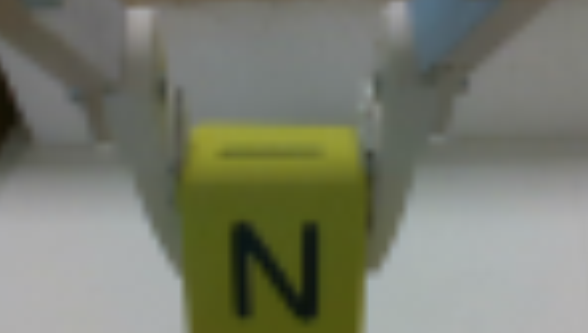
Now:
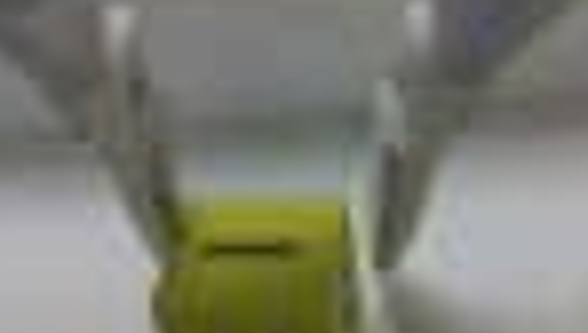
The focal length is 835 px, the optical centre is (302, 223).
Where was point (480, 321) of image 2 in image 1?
[504, 322]
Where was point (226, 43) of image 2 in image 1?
[302, 84]
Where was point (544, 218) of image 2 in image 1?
[553, 241]
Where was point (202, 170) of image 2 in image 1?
hidden
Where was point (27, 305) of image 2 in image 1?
[150, 293]
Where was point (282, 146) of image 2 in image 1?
hidden
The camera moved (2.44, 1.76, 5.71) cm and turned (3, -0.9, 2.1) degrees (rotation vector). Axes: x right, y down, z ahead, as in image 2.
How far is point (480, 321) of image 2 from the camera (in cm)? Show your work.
Same point in image 1: (504, 322)
Lens distortion: small
Without the rotation = (504, 322) rotated by (-3, 0.9, -2.1) degrees = (524, 359)
Disparity in x = 524 - 480 = 44 px
Pixels from centre = 524 - 302 = 222 px
Depth = (focal length * move right - pixels from centre * move ahead) / disparity = (835 * 2.44 - 222 * 5.71) / 44 = (2037.4 - 1267.62) / 44 = 769.78 / 44 = 17.5 cm
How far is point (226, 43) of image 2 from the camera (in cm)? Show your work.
Same point in image 1: (302, 84)
Lens distortion: small
Without the rotation = (302, 84) rotated by (-3, 0.9, -2.1) degrees = (311, 128)
Disparity in x = 311 - 226 = 85 px
Pixels from centre = 311 - 302 = 9 px
Depth = (focal length * move right - pixels from centre * move ahead) / disparity = (835 * 2.44 - 9 * 5.71) / 85 = (2037.4 - 51.39) / 85 = 1986.01 / 85 = 23.4 cm
